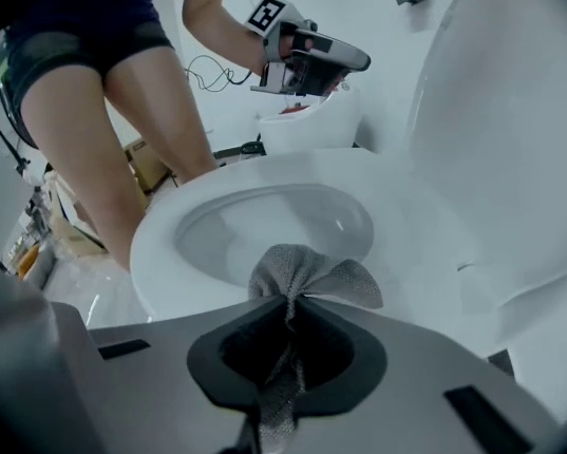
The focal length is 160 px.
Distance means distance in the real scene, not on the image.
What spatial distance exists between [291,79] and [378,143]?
100.6 centimetres

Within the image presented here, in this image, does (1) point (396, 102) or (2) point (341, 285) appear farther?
(1) point (396, 102)

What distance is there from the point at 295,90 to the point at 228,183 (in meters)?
0.21

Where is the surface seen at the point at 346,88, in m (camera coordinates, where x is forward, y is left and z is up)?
(0.640, -0.332, 0.737)

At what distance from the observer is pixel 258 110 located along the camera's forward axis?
55.11 inches

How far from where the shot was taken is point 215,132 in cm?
158.2

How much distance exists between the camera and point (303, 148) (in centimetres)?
90.5

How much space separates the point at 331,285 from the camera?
0.11 metres

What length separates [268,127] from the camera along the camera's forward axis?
2.909 ft

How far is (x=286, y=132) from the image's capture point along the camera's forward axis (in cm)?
85.7

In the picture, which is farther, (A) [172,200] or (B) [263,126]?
(B) [263,126]

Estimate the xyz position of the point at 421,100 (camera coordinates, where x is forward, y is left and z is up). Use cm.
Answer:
(18.6, -25.8, 23.3)

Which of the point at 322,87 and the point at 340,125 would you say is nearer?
the point at 322,87

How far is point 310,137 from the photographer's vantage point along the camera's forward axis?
0.85m

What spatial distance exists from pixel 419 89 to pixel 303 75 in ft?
0.75

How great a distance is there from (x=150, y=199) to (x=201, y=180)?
5.105 feet

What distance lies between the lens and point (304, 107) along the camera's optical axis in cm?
121.5

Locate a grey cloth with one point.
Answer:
(304, 272)

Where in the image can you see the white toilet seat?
(266, 171)
